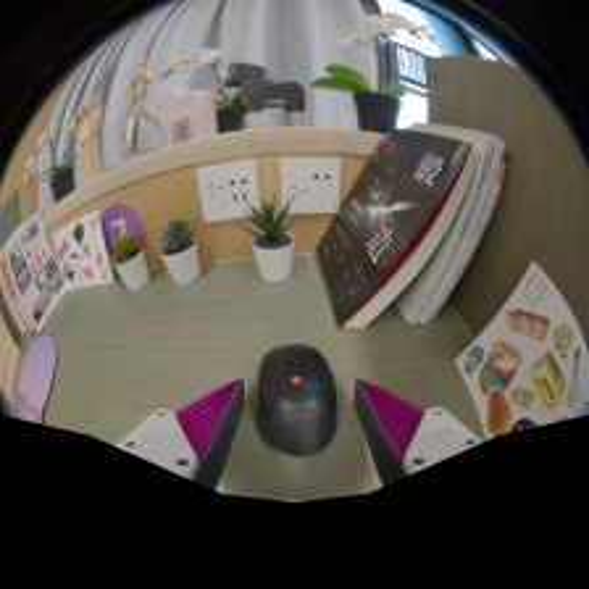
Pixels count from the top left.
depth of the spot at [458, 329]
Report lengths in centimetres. 24.5 centimetres or so.
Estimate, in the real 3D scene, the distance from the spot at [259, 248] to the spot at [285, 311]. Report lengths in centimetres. I'd say 9.1 centimetres.
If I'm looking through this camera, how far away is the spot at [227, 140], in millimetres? 259 millimetres from the camera.
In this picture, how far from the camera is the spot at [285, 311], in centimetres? Close to 28.6 centimetres.
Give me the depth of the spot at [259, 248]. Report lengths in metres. Close to 0.299 metres.
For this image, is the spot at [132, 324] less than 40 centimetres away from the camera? Yes.
